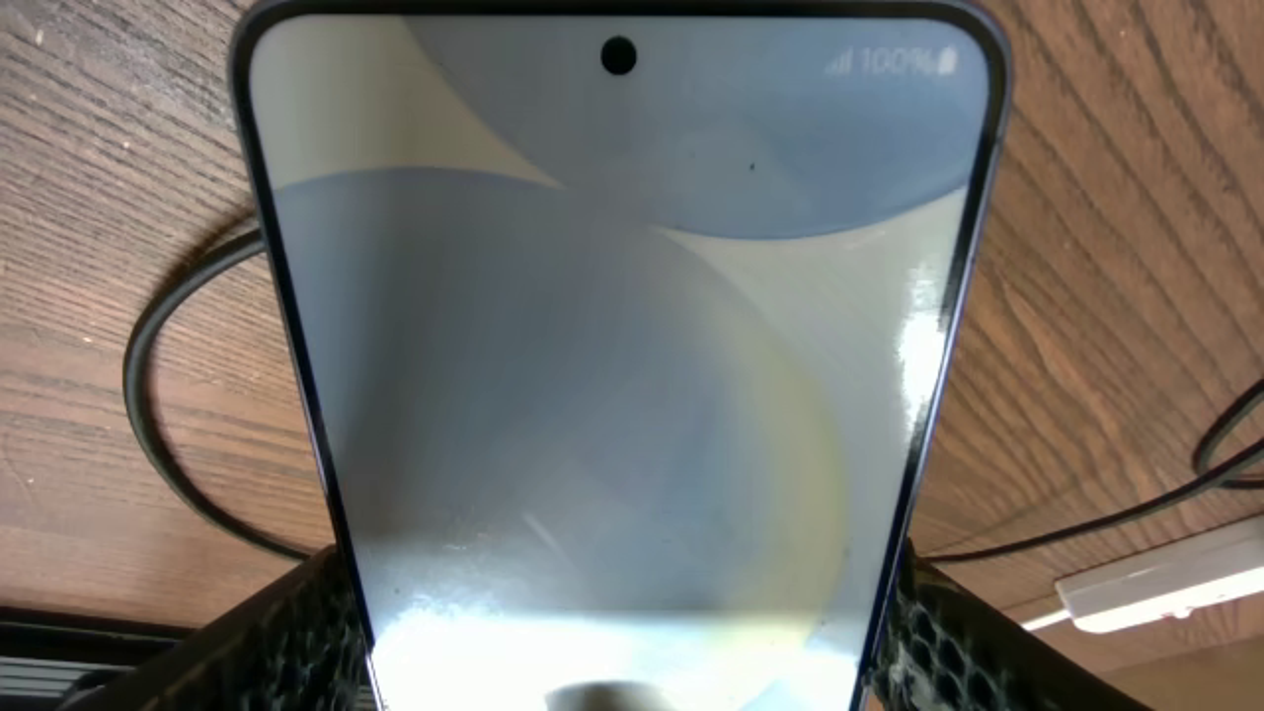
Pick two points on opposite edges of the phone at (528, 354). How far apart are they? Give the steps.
Physical size ≈ 7.3 cm
Edge pixels: (295, 354), (948, 354)
Size in pixels = 948 - 295 = 653 px
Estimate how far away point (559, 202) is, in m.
0.07
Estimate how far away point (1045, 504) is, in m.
0.30
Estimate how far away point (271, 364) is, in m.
0.17
